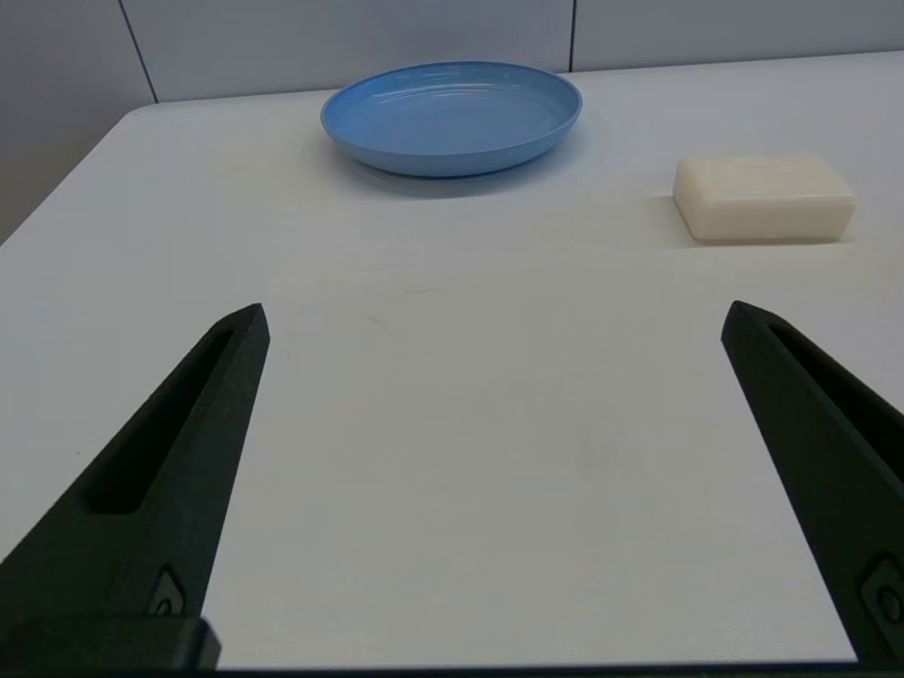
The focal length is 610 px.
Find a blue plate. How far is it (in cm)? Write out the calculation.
Position in the image: (451, 119)
Edges: (323, 124), (578, 113)
Apparent size = sqrt((578 - 323)**2 + (124 - 113)**2) = 255 px
True size ~ 19.4 cm
Depth = focal length * true size / apparent size = 610 * 19.4 / 255 = 46.4 cm
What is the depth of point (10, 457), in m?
0.26
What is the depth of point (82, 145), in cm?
61.6
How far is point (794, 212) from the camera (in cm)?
33.5
